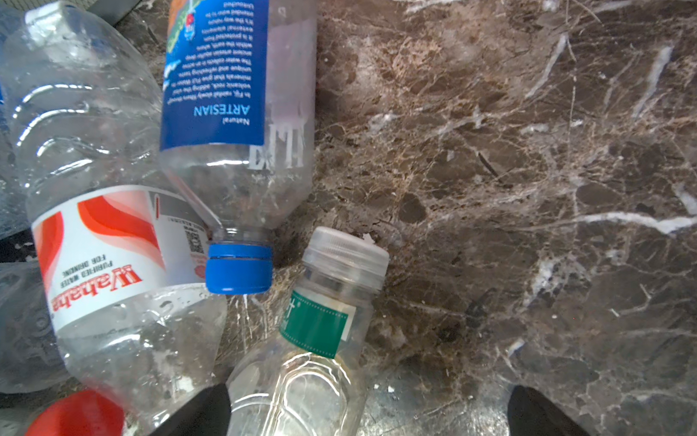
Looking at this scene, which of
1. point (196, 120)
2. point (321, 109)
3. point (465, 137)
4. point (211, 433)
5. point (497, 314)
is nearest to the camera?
point (211, 433)

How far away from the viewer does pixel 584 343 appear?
0.449 ft

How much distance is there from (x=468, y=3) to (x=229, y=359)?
0.251 metres

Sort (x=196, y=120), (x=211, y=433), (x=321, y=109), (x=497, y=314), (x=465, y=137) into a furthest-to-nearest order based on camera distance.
(x=321, y=109), (x=465, y=137), (x=497, y=314), (x=196, y=120), (x=211, y=433)

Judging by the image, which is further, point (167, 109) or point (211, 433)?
point (167, 109)

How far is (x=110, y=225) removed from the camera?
0.135 meters

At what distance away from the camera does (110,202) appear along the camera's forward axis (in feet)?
0.453

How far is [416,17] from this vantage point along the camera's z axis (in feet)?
0.618

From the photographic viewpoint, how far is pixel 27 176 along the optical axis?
14.7cm

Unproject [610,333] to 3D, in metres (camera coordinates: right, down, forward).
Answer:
(0.135, 0.055, 0.135)

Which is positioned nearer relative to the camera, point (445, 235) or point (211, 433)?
point (211, 433)

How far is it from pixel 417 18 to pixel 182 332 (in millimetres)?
214

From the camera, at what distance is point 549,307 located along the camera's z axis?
143 mm

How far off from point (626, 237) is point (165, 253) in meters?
0.232

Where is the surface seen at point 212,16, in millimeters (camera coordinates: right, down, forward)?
(-57, -79, 132)

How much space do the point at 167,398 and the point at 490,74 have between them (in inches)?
9.40

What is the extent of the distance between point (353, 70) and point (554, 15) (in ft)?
0.401

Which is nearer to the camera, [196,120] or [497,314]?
[196,120]

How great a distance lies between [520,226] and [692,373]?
0.336 feet

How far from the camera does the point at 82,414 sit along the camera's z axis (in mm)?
136

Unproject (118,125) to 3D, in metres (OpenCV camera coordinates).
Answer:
(-0.115, -0.043, 0.156)

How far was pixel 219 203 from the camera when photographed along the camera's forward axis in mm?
135

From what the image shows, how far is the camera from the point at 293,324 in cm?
12.3
